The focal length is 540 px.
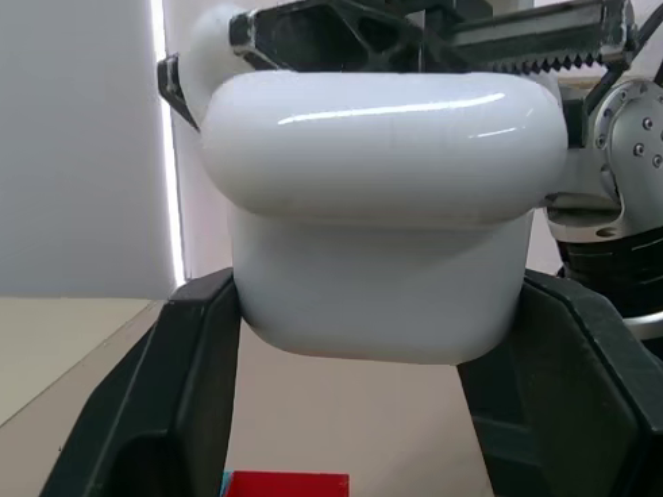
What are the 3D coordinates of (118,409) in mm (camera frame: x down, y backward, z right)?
(19, -62, -25)

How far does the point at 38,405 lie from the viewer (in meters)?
0.453

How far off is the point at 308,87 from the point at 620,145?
190 millimetres

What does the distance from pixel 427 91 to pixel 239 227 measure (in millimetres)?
37

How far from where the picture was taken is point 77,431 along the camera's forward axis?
6.1 cm

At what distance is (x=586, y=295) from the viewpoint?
8.1 cm

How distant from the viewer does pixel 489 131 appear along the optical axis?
0.068 meters

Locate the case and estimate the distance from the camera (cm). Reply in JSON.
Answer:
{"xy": [380, 203], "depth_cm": 7.3}

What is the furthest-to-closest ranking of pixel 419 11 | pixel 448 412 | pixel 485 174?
pixel 448 412, pixel 419 11, pixel 485 174

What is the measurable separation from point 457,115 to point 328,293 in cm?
3.6

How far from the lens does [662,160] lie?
0.224 metres

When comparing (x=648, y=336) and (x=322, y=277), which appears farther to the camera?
(x=648, y=336)

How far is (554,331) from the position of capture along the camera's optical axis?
8.0 centimetres

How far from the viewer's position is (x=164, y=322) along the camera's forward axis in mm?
76

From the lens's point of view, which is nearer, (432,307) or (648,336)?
(432,307)

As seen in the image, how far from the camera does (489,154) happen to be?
68 millimetres

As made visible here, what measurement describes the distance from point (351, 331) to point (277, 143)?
0.119 ft

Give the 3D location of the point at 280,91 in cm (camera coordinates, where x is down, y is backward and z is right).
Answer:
(-2.2, -7.3, -0.7)
